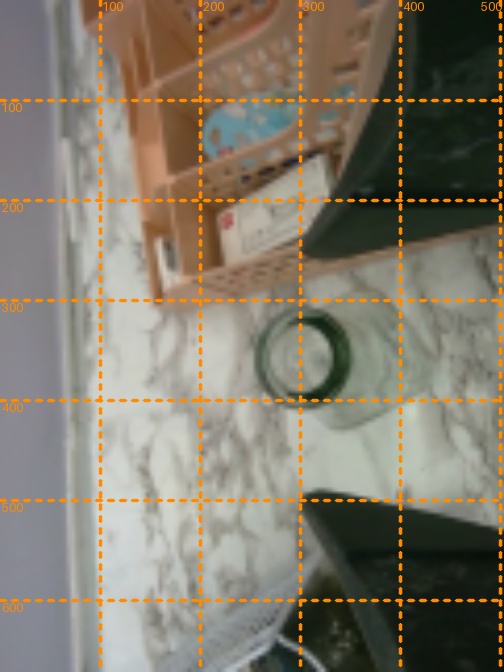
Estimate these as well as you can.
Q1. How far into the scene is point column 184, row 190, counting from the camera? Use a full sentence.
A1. Point column 184, row 190 appears at a camera distance of 0.370 m.

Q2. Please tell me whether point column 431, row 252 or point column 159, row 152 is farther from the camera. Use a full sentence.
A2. Checking point column 431, row 252 against point column 159, row 152, the farther from the camera turns out to be point column 159, row 152.

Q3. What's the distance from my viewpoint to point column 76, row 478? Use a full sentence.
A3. From the look of it, point column 76, row 478 is 0.494 m from the camera.

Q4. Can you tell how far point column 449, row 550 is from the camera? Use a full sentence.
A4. From the look of it, point column 449, row 550 is 0.102 m from the camera.

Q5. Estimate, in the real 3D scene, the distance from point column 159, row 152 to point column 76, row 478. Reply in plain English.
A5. Straight-line distance, point column 159, row 152 to point column 76, row 478: 0.349 m.

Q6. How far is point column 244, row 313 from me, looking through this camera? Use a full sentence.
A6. The estimated depth of point column 244, row 313 from the camera is 0.423 m.

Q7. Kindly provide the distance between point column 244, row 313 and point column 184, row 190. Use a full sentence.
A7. Point column 184, row 190 lies at a distance from point column 244, row 313 of about 0.119 m.

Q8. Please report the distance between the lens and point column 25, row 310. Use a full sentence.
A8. The distance between the lens and point column 25, row 310 is 0.479 m.

